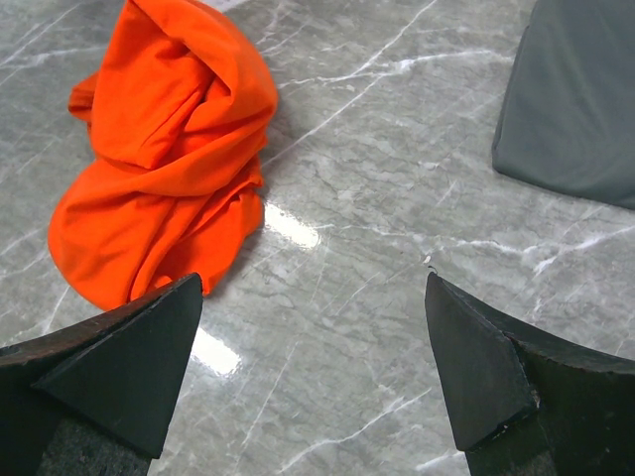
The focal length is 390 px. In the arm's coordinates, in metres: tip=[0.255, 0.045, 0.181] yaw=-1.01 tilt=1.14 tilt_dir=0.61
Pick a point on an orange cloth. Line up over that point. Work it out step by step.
Orange cloth: at (177, 106)
Spot straight below the gripper: (343, 313)
Gap right in the picture ≈ -0.125 m
Gap up in the picture ≈ 0.156 m
Picture right, in the arm's axes = (cos(yaw), sin(yaw)) = (cos(-1.01), sin(-1.01)) = (0.532, -0.847)
Picture up, in the arm's axes = (-sin(yaw), cos(yaw)) = (0.847, 0.532)
Move = gap right × picture right + gap up × picture up = -0.125 × (0.532, -0.847) + 0.156 × (0.847, 0.532) = (0.066, 0.189) m
Goal = tip + move = (0.255, 0.045) + (0.066, 0.189) = (0.321, 0.234) m
Length of the move = √(0.066² + 0.189²) = 0.200 m
Lined up already (within 0.02 m)? 0.200 ≥ 0.02, so no
